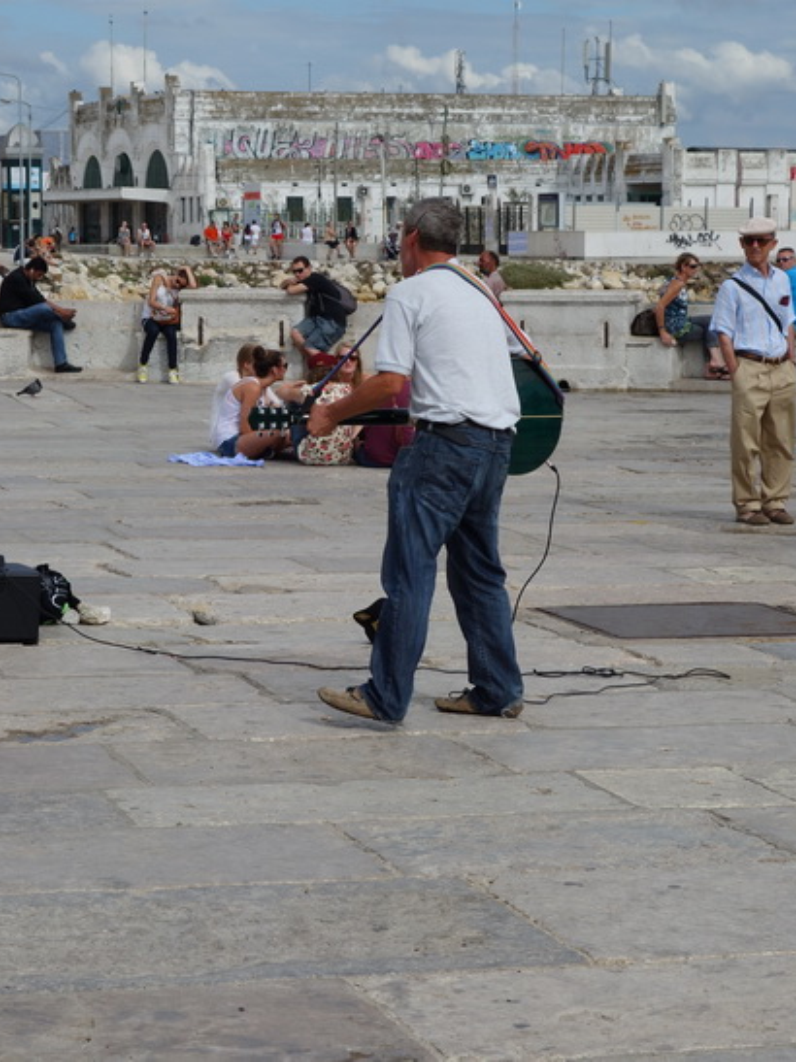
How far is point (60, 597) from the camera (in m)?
9.17
